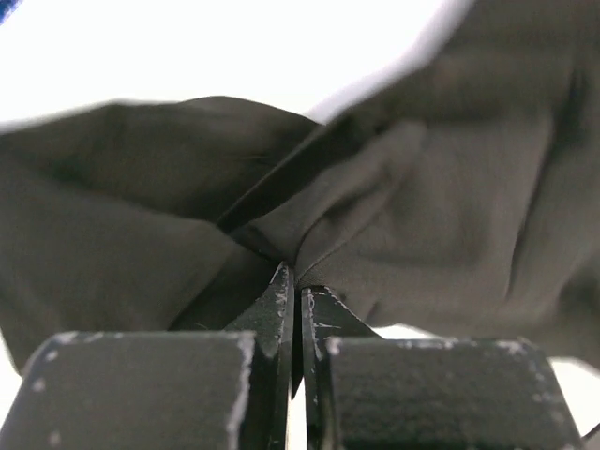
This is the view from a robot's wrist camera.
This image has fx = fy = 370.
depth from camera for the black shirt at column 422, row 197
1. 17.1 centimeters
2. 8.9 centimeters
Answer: 1.
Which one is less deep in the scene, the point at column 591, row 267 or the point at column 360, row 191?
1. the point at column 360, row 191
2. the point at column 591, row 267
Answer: 1.
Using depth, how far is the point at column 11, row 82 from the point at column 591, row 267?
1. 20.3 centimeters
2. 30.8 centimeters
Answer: 2.
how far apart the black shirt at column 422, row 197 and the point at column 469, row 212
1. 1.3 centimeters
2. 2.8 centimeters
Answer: 2.
